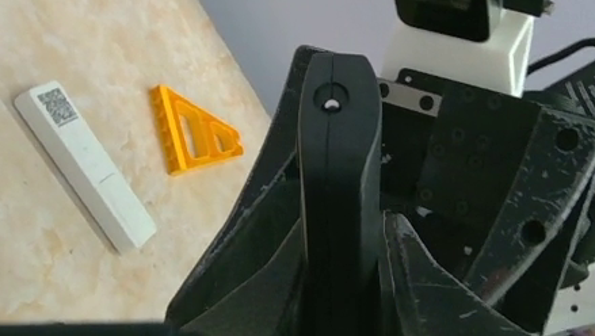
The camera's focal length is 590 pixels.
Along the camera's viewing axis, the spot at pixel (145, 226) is 51.0cm out.
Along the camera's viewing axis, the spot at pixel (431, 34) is 23.3cm out.
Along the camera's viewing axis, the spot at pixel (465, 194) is 21.3cm out.
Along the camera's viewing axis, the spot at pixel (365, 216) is 9.5cm out.
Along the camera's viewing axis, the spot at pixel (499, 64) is 21.8cm out.
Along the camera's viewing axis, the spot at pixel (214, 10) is 85.5cm out.
